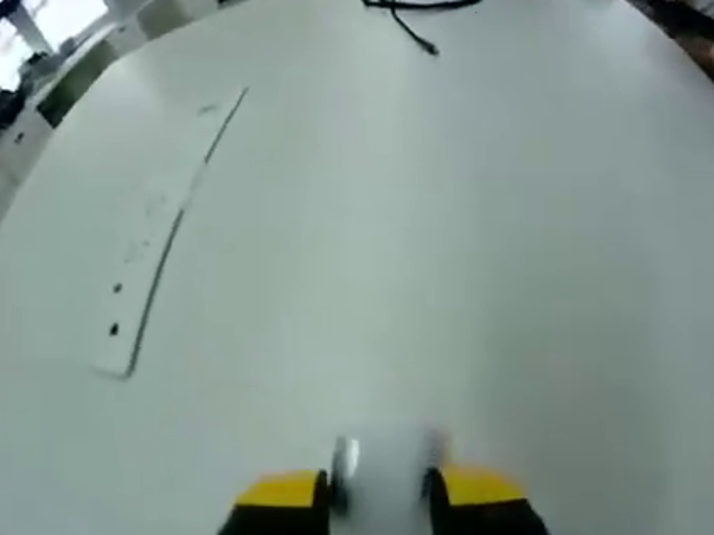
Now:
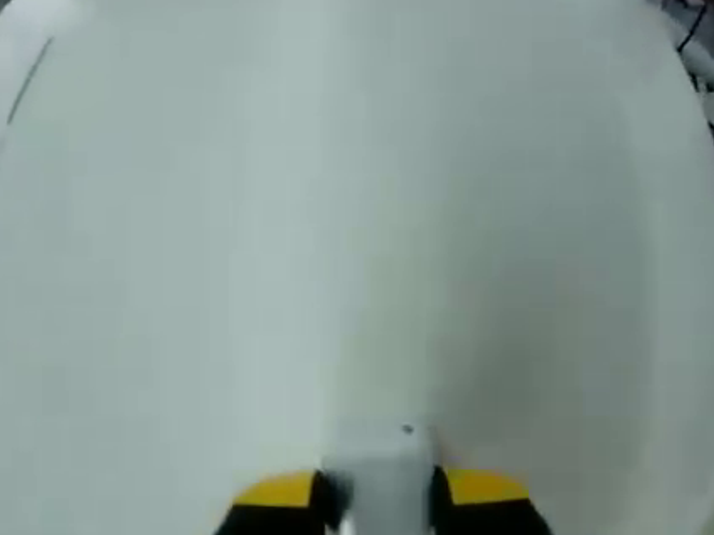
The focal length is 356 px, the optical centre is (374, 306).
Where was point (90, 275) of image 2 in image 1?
[455, 369]
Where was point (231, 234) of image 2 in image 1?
[622, 337]
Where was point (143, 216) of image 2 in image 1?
[530, 313]
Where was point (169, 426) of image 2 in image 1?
[568, 515]
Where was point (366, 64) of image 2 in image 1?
[659, 209]
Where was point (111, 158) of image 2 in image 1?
[458, 246]
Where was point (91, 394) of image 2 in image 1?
hidden
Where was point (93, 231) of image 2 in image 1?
[452, 320]
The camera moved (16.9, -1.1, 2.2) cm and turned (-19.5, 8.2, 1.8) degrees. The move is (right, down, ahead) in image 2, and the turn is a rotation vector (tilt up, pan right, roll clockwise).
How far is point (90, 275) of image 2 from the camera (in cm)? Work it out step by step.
In image 1: (455, 369)
Lens distortion: too large to triangulate
Depth ≈ 14.6 cm
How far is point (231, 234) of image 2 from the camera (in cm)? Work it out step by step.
In image 1: (622, 337)
Lens distortion: too large to triangulate
Depth ≈ 14.3 cm
